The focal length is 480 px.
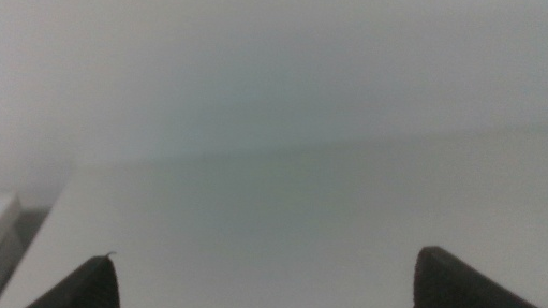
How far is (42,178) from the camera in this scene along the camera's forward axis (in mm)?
640

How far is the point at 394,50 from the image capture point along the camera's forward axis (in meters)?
0.612

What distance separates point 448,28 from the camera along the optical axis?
60.8 cm

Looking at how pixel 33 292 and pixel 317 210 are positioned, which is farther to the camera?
pixel 317 210

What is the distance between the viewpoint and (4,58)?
0.568 meters

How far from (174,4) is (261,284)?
0.337m

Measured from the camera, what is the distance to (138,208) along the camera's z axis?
21.32 inches

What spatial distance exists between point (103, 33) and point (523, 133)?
1.808 ft

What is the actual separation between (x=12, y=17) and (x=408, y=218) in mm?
492

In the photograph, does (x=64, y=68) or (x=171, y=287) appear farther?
(x=64, y=68)

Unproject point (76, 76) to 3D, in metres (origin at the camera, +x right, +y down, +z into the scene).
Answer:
(-0.241, -0.094, 0.586)

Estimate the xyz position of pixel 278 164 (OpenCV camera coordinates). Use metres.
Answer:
(0.005, 0.014, 0.619)

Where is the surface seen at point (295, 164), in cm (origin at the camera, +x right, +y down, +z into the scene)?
(2.7, 1.4, 61.6)

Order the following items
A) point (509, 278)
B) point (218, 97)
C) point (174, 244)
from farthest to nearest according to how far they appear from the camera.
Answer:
1. point (218, 97)
2. point (174, 244)
3. point (509, 278)

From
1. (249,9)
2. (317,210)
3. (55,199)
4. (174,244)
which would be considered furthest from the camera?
(55,199)

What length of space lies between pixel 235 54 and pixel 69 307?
52.5 cm

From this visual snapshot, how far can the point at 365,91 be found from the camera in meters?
0.631

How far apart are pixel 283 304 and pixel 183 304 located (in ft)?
0.272

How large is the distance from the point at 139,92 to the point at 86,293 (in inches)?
20.93

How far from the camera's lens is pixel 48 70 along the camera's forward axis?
58.0cm

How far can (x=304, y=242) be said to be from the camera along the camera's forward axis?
0.471m

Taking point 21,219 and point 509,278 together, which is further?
point 21,219

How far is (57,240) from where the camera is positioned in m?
0.492
